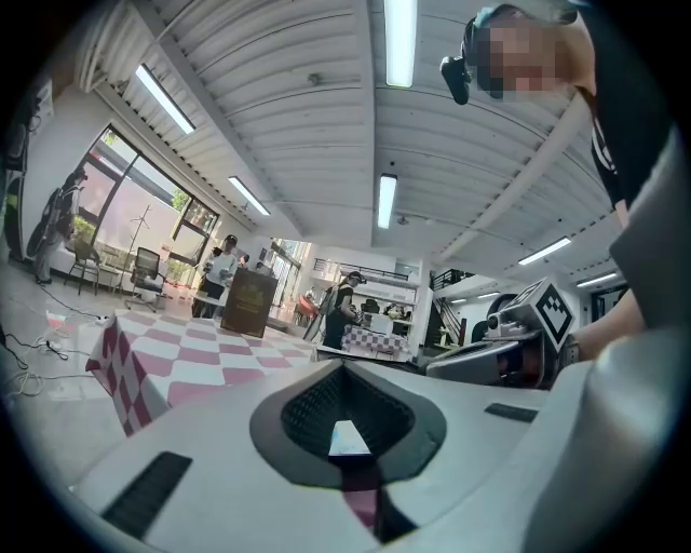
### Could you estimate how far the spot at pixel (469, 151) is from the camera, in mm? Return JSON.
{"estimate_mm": 1370}

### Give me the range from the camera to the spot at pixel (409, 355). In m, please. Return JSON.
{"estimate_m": 1.894}

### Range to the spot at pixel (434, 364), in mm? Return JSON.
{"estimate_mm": 140}

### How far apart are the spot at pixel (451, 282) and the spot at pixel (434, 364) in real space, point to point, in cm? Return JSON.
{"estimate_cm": 570.2}

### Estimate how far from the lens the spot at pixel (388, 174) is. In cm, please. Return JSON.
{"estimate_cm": 176.4}

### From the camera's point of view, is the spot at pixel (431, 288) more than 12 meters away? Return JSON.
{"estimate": false}

